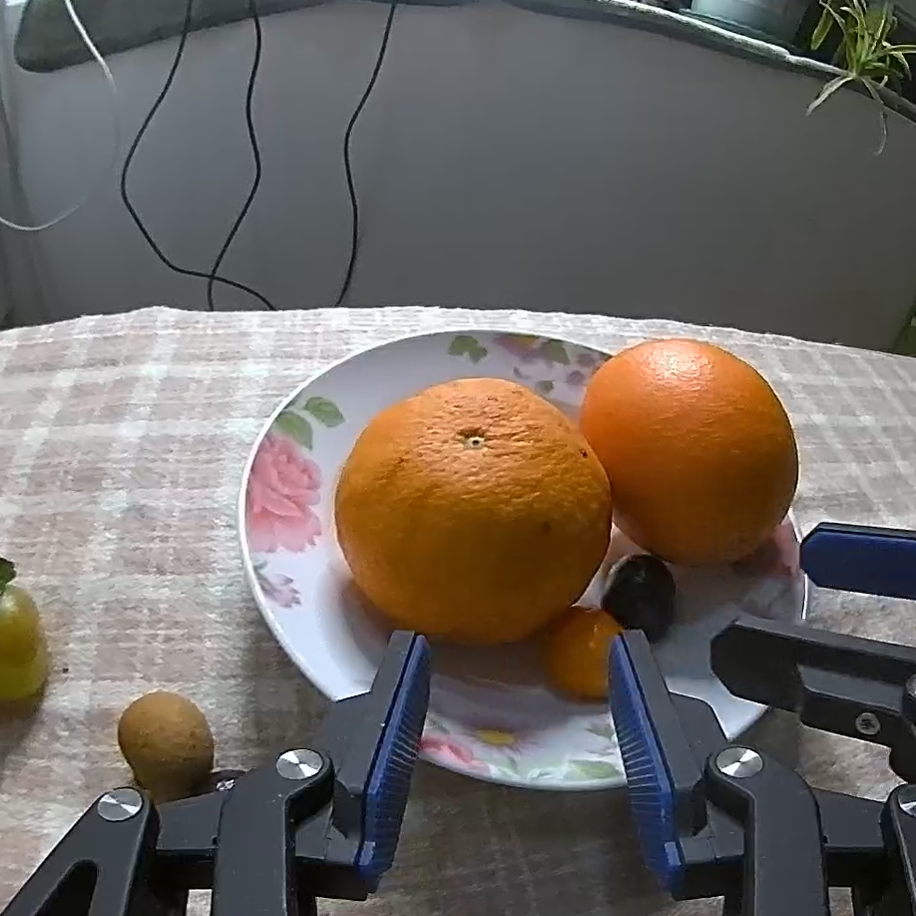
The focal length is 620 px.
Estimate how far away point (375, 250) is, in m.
0.55
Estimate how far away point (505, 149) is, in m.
0.50
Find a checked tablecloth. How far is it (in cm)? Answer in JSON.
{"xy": [63, 446], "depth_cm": 19.7}
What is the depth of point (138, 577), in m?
0.17
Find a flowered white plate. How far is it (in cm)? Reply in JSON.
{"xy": [277, 516], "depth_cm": 16.3}
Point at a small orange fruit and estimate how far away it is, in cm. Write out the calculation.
Position in the image: (579, 653)
Edges: (568, 698), (586, 609)
Size in pixels = √((586 - 568)² + (698 - 609)²) = 91 px
Actual size ≈ 2.4 cm
Depth = focal length · actual size / size in pixels = 620 · 2.4 / 91 = 16.4 cm
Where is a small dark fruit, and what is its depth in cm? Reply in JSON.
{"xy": [639, 596], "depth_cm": 17.2}
